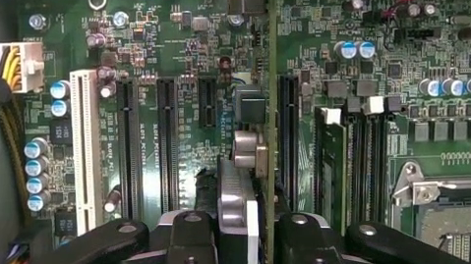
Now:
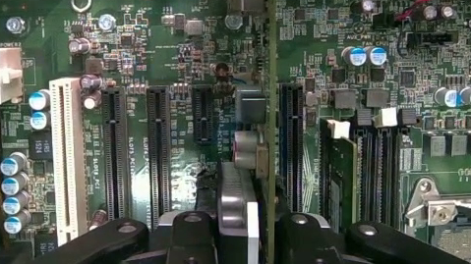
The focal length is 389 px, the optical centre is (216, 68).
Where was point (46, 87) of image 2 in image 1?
[66, 78]
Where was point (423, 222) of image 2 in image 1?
[408, 201]
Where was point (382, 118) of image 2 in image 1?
[371, 105]
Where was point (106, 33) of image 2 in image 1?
[120, 29]
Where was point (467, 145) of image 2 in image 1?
[448, 131]
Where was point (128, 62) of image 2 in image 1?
[140, 55]
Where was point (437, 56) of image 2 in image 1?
[421, 50]
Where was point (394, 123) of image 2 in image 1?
[381, 110]
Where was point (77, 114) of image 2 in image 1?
[94, 102]
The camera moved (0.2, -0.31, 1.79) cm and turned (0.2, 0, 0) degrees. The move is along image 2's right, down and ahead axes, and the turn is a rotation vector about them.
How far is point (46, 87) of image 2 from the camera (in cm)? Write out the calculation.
Same point in image 1: (66, 78)
Lens distortion: small
Corrected for the turn = (66, 78) rotated by (-0.2, 0, 0) degrees = (66, 79)
Disparity in x = 66 - 46 = 20 px
Pixels from centre = 66 - 216 = -150 px
Depth = (focal length * move right - pixels from centre * move ahead) / disparity = (389 * 0.2 - (-150) * 1.79) / 20 = (77.8 - (-268.5)) / 20 = 346.3 / 20 = 17.3 cm
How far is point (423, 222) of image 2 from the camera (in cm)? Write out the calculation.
Same point in image 1: (408, 201)
Lens distortion: small
Corrected for the turn = (408, 201) rotated by (-0.2, 0, 0) degrees = (408, 203)
Disparity in y = 203 - 222 = -19 px
Pixels from centre = 203 - 68 = 135 px
Depth = (focal length * move down - pixels from centre * move ahead) / disparity = (389 * (-0.31) - 135 * 1.79) / (-19) = (-120.59 - 241.65) / (-19) = -362.24 / (-19) = 19.1 cm
